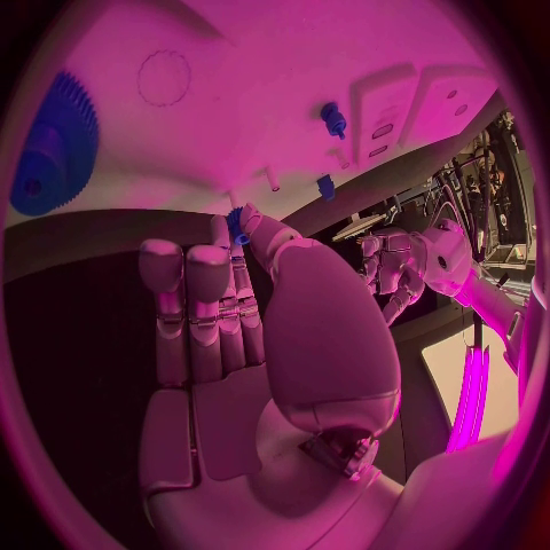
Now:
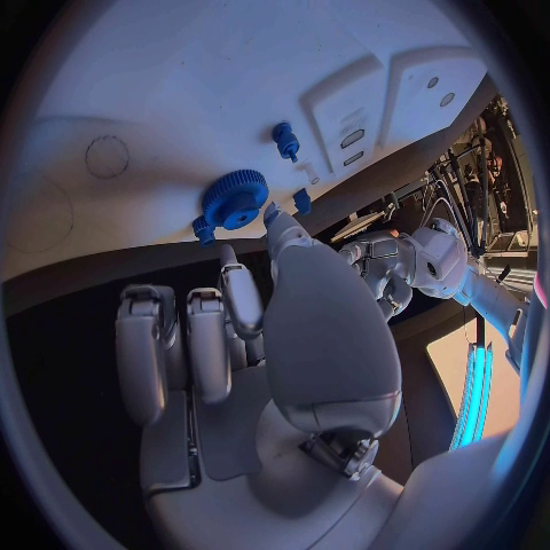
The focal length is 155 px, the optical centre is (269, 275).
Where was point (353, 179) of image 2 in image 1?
[370, 173]
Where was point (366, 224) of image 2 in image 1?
[368, 225]
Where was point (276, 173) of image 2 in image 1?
[310, 154]
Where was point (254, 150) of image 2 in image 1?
[302, 123]
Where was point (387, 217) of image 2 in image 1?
[389, 220]
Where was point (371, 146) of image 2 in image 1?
[394, 142]
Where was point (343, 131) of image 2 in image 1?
[378, 122]
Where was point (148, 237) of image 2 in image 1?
[174, 200]
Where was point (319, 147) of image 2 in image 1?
[352, 134]
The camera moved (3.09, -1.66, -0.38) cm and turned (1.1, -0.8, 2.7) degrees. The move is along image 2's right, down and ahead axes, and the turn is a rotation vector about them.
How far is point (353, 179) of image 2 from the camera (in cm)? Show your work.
In image 1: (370, 173)
Lens distortion: too large to triangulate
Depth by eye ≈ 21.4 cm
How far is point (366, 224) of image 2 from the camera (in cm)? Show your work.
In image 1: (368, 225)
Lens distortion: too large to triangulate
Depth by eye ≈ 134.8 cm
